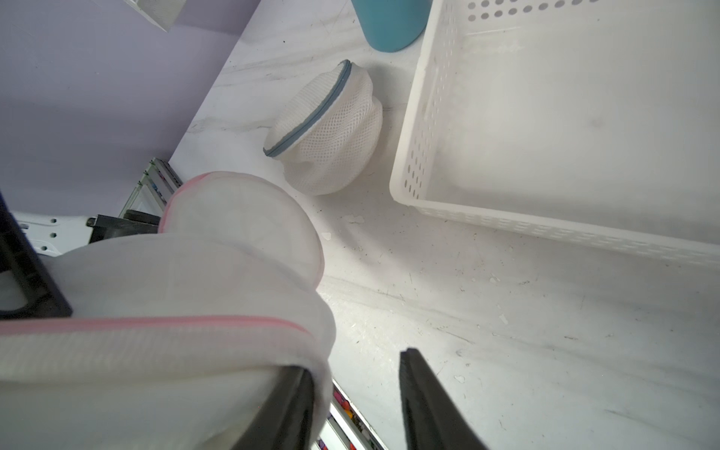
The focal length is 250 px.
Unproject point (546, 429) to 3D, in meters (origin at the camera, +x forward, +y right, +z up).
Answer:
(0.228, 0.173, -0.177)

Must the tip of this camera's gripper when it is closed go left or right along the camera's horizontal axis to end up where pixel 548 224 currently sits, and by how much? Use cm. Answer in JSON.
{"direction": "right", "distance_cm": 14.7}

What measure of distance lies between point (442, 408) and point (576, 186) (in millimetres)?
282

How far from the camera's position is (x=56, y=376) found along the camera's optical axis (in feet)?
0.224

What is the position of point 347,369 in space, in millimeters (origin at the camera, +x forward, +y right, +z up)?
(317, -10, -175)

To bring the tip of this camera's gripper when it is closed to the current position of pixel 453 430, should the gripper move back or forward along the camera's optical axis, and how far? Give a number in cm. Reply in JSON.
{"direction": "back", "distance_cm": 3.6}

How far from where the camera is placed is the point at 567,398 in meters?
0.226

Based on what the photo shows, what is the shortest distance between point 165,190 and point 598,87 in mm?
765

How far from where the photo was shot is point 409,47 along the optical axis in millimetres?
372

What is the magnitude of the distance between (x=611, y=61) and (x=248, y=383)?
0.401m

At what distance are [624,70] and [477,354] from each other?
30.5 cm

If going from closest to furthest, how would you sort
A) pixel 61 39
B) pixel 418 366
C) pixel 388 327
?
1. pixel 418 366
2. pixel 388 327
3. pixel 61 39

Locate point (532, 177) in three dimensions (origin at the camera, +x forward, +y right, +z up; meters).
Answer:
(0.269, 0.189, 0.042)

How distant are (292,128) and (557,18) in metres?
0.322

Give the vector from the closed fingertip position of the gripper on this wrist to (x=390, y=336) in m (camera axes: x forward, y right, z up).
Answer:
(0.207, 0.041, -0.080)

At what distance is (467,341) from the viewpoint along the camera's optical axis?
267 millimetres

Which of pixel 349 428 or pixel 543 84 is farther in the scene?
pixel 349 428

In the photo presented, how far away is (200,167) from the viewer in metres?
0.545

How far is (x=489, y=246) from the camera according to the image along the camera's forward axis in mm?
276

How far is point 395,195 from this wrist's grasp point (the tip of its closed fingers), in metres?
0.173

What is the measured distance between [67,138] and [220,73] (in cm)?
32.5

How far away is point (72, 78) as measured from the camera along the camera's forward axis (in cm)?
47.1

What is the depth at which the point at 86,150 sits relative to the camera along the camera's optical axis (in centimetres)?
54.0

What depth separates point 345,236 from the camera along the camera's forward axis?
35.6cm

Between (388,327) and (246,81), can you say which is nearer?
(388,327)

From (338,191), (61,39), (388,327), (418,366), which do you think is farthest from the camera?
(61,39)

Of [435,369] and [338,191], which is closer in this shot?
[435,369]
